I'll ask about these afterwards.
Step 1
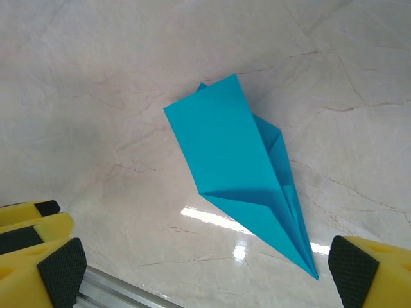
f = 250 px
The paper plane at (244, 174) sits 5.1 inches from the gripper's fingertips.
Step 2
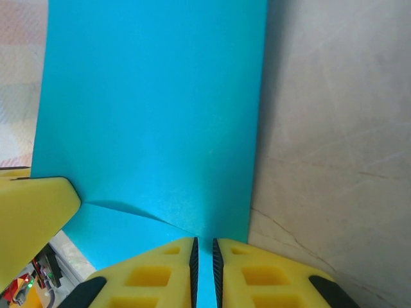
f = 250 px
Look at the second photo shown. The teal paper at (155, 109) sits 2.1 inches from the gripper's fingertips.
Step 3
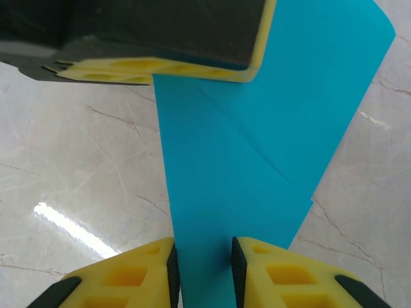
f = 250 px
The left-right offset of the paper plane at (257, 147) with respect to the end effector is 0.9 inches right.
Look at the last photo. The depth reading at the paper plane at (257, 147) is 4.6 inches.
